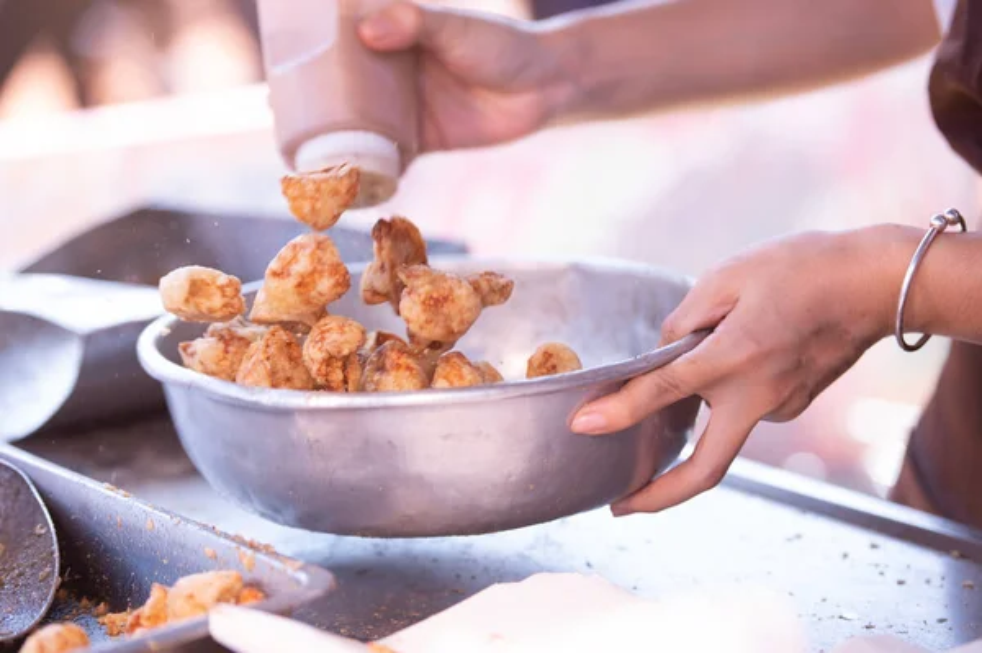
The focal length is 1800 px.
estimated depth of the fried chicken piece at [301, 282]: 86.2 centimeters.
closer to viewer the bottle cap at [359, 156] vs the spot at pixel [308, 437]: The spot at pixel [308, 437].
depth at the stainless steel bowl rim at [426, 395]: 77.5 centimeters.
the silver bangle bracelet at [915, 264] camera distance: 86.5 centimeters.
